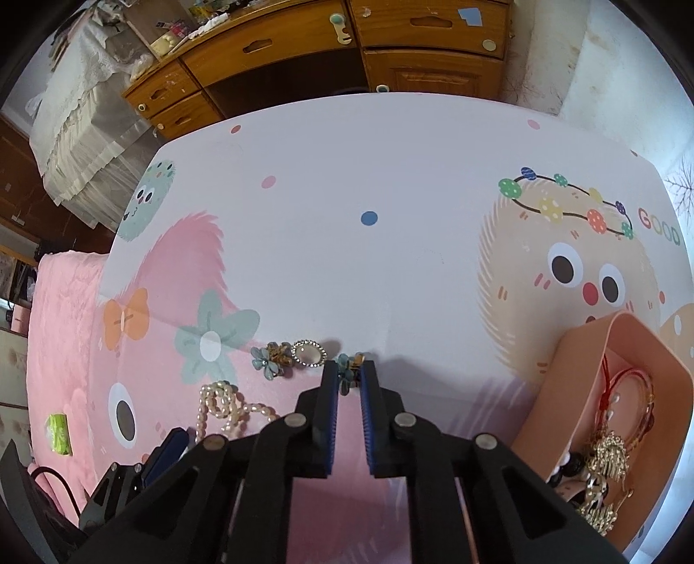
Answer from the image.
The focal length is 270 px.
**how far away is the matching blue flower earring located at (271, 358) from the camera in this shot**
14.5 cm

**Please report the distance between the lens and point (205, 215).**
19.8 cm

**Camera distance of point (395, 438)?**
7.5 cm

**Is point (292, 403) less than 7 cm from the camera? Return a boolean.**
False

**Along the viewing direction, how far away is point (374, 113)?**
18.6 cm

